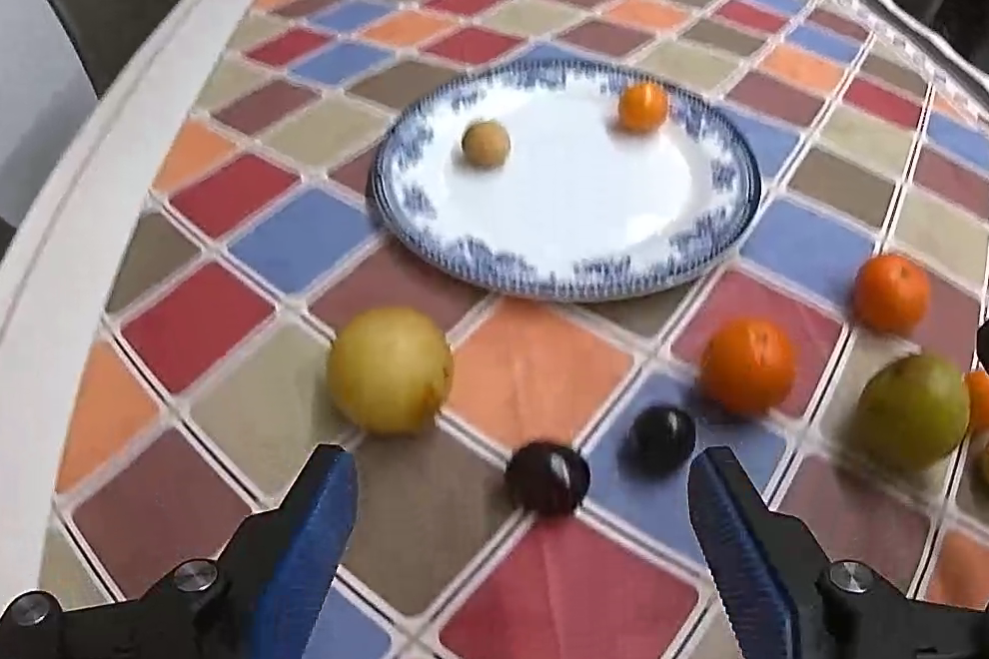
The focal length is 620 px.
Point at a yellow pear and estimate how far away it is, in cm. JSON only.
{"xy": [391, 370], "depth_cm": 21.1}
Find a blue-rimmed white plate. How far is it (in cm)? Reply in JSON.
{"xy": [690, 261], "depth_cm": 28.3}
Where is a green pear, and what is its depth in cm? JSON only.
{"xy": [912, 412], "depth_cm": 19.6}
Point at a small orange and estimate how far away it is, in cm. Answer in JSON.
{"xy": [642, 106], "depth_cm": 35.4}
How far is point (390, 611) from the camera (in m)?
0.191
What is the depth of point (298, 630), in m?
0.078
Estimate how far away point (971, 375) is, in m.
0.224
